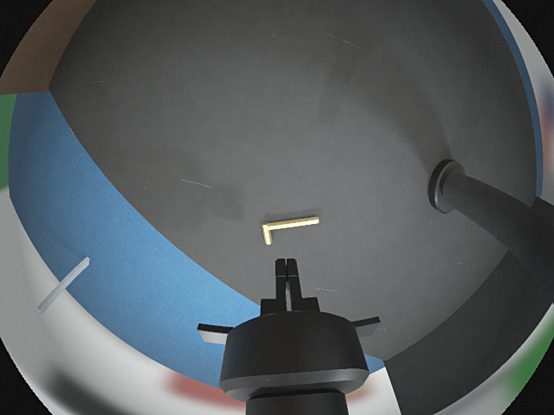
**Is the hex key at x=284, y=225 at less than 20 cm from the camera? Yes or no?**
no

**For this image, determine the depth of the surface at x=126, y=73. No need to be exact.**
16 cm

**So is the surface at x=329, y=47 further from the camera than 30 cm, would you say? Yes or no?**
no

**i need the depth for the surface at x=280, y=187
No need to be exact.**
23 cm

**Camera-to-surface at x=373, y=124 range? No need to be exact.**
20 cm

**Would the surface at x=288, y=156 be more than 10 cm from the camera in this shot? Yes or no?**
yes

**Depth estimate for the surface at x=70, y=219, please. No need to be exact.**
124 cm

